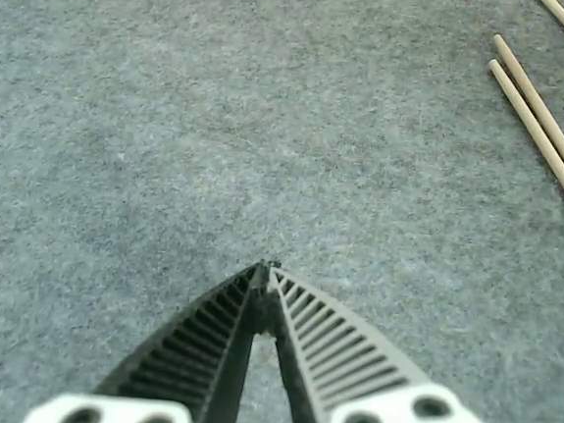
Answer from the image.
For this image, determine the depth of the spot at <354, 79>. No need to be exact. 26 centimeters
Depth to the spot at <301, 359>, please. No need to be exact. 9 centimeters
Distance of the spot at <310, 181> from camera < 10 centimeters? no
Has the spot at <176, 268> got more than 11 centimeters of space between it and the camera? yes
